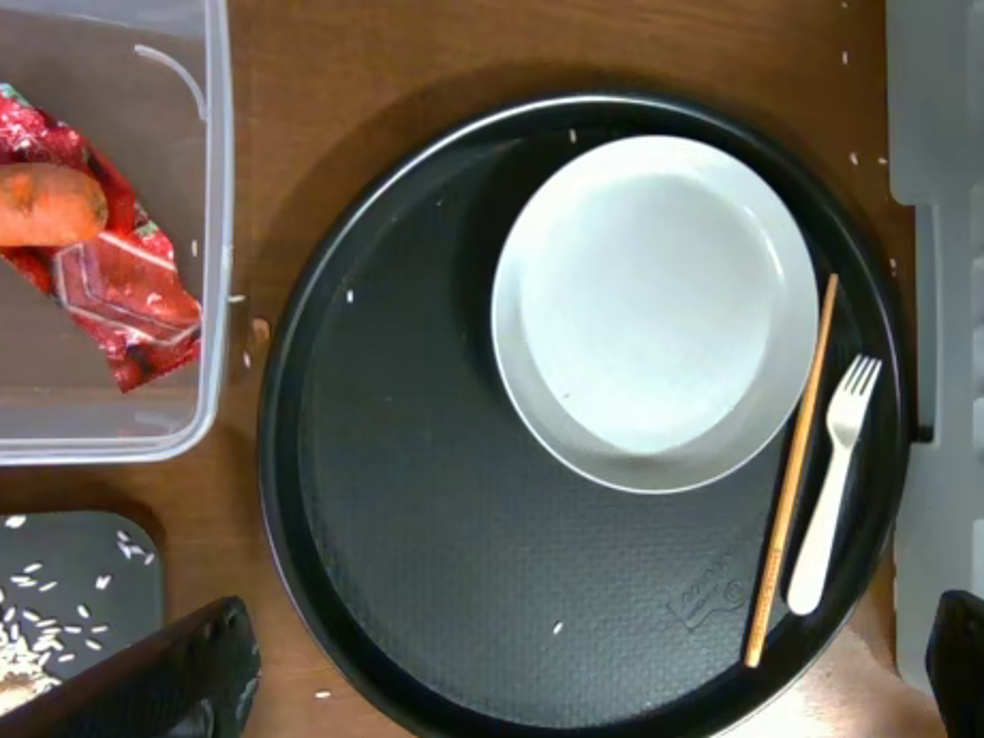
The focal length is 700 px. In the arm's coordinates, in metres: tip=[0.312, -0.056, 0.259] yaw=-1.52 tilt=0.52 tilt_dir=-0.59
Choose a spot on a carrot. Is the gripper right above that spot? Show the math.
Carrot: at (28, 204)
Going straight down, the gripper lands at: (424, 427)
Offset right in the image ≈ -0.151 m
Offset up in the image ≈ 0.094 m
Image right, in the arm's axes = (cos(yaw), sin(yaw)) = (cos(-1.52), sin(-1.52)) = (0.051, -0.999)
Image up, in the arm's axes = (-sin(yaw), cos(yaw)) = (0.999, 0.051)
Move = offset right × image right + offset up × image up = -0.151 × (0.051, -0.999) + 0.094 × (0.999, 0.051) = (0.086, 0.156) m
New position = tip + move = (0.312, -0.056) + (0.086, 0.156) = (0.398, 0.100) m
Length of the move = √(0.086² + 0.156²) = 0.178 m
Lined up (within 0.02 m)? 0.178 ≥ 0.02, so no
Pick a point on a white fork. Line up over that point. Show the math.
White fork: at (850, 398)
Going straight down, the gripper lands at: (424, 427)
Offset right in the image ≈ 0.251 m
Offset up in the image ≈ 0.010 m
Image right, in the arm's axes = (cos(yaw), sin(yaw)) = (cos(-1.52), sin(-1.52)) = (0.051, -0.999)
Image up, in the arm's axes = (-sin(yaw), cos(yaw)) = (0.999, 0.051)
Move = offset right × image right + offset up × image up = 0.251 × (0.051, -0.999) + 0.010 × (0.999, 0.051) = (0.023, -0.250) m
New position = tip + move = (0.312, -0.056) + (0.023, -0.250) = (0.335, -0.306) m
Length of the move = √(0.023² + (-0.250)²) = 0.251 m
Lined up already (within 0.02 m)? 0.251 ≥ 0.02, so no
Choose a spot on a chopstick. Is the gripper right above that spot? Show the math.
Chopstick: at (771, 576)
Going straight down, the gripper lands at: (424, 427)
Offset right in the image ≈ 0.200 m
Offset up in the image ≈ -0.095 m
Image right, in the arm's axes = (cos(yaw), sin(yaw)) = (cos(-1.52), sin(-1.52)) = (0.051, -0.999)
Image up, in the arm's axes = (-sin(yaw), cos(yaw)) = (0.999, 0.051)
Move = offset right × image right + offset up × image up = 0.200 × (0.051, -0.999) + (-0.095) × (0.999, 0.051) = (-0.085, -0.205) m
New position = tip + move = (0.312, -0.056) + (-0.085, -0.205) = (0.227, -0.261) m
Length of the move = √((-0.085)² + (-0.205)²) = 0.222 m
Lined up (within 0.02 m)? 0.222 ≥ 0.02, so no
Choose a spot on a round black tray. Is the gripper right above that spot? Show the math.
Round black tray: at (523, 597)
Going straight down, the gripper lands at: (424, 427)
Offset right in the image ≈ 0.050 m
Offset up in the image ≈ -0.094 m
Image right, in the arm's axes = (cos(yaw), sin(yaw)) = (cos(-1.52), sin(-1.52)) = (0.051, -0.999)
Image up, in the arm's axes = (-sin(yaw), cos(yaw)) = (0.999, 0.051)
Move = offset right × image right + offset up × image up = 0.050 × (0.051, -0.999) + (-0.094) × (0.999, 0.051) = (-0.091, -0.055) m
New position = tip + move = (0.312, -0.056) + (-0.091, -0.055) = (0.221, -0.111) m
Length of the move = √((-0.091)² + (-0.055)²) = 0.106 m
Lined up (within 0.02 m)? 0.106 ≥ 0.02, so no
